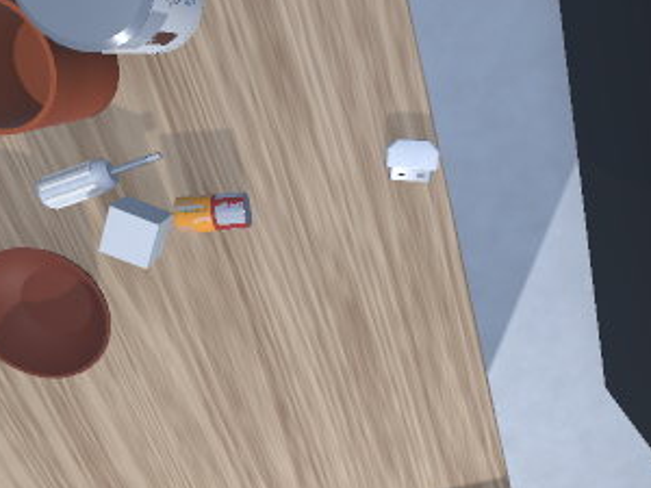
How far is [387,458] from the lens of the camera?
51.5 cm

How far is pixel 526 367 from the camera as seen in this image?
1.387 meters

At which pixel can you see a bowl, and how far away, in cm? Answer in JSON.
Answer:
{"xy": [37, 313], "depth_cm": 48.9}

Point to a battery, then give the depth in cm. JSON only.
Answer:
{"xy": [213, 213], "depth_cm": 43.6}

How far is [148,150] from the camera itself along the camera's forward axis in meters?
0.453

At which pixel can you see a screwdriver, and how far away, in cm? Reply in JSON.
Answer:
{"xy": [85, 181], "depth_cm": 43.9}

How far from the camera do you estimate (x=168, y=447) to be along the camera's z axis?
1.717 feet

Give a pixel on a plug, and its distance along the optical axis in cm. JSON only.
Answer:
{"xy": [411, 159], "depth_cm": 43.4}

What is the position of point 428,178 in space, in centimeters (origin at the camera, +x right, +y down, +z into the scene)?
(7.4, -4.3, 43.9)

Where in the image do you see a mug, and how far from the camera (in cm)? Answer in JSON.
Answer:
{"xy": [3, 59], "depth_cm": 42.5}

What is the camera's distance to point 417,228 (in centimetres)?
45.8

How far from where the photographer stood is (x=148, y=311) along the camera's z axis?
48.8 cm

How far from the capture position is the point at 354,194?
0.453 meters

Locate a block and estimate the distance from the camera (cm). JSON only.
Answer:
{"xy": [135, 230], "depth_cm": 43.3}

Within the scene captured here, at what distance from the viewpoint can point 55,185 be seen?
442 millimetres
